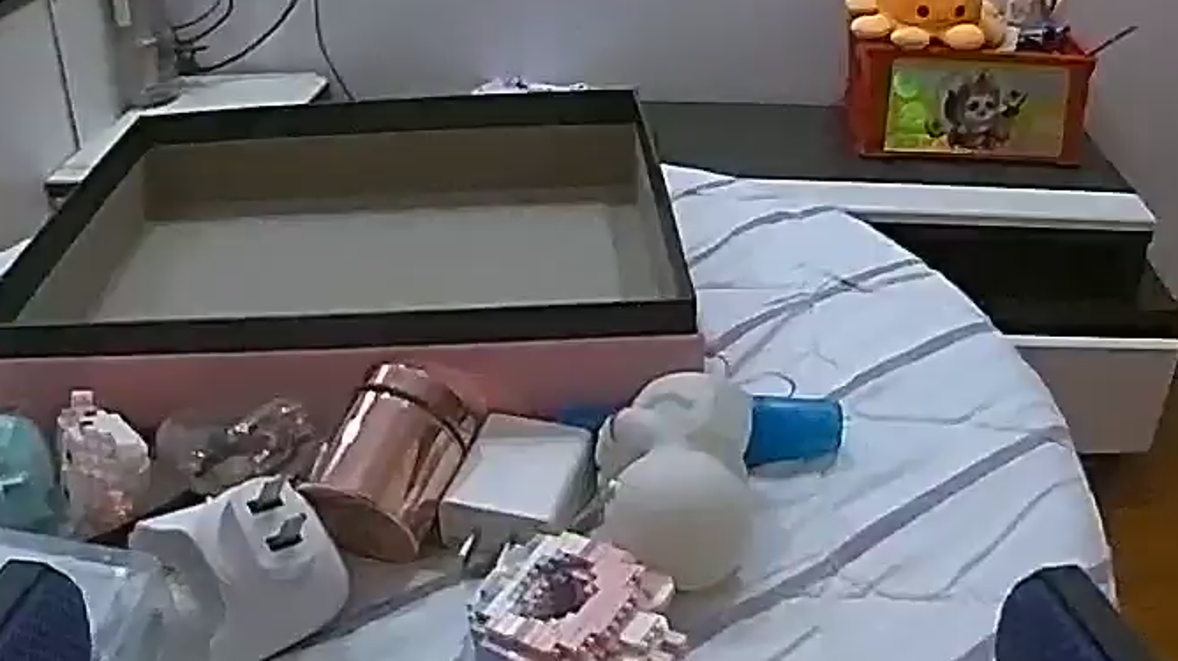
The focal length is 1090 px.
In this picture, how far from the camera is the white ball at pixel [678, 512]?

around 12.6 in

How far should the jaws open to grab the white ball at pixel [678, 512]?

around 1.8 in

